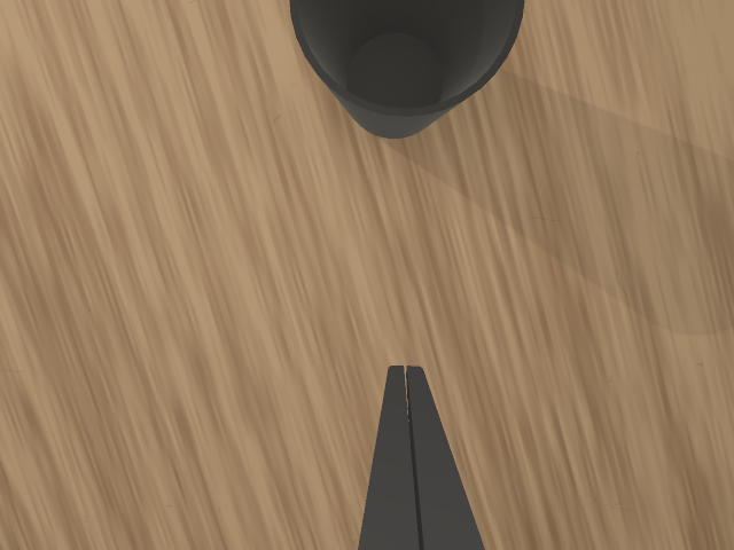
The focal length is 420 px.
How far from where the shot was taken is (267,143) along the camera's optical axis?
247 millimetres

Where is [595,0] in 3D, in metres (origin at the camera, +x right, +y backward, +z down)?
(0.129, -0.238, -0.155)

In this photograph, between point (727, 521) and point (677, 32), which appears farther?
point (727, 521)

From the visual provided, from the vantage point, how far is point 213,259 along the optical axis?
0.830ft

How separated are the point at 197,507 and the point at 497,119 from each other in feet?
0.98

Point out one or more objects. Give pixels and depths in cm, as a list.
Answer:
- cup (405, 55): 23.8 cm

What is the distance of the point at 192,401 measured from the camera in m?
0.26

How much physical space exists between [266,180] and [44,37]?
152 millimetres

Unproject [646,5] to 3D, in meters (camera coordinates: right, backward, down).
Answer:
(0.158, -0.238, -0.153)

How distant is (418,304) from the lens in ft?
0.83

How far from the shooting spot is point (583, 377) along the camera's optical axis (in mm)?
256

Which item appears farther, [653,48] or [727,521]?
[727,521]

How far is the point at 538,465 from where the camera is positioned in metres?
0.26

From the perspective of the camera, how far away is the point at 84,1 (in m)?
0.24

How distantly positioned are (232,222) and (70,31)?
14.3 cm

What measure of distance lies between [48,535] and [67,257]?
17.9 centimetres

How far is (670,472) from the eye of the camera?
259mm
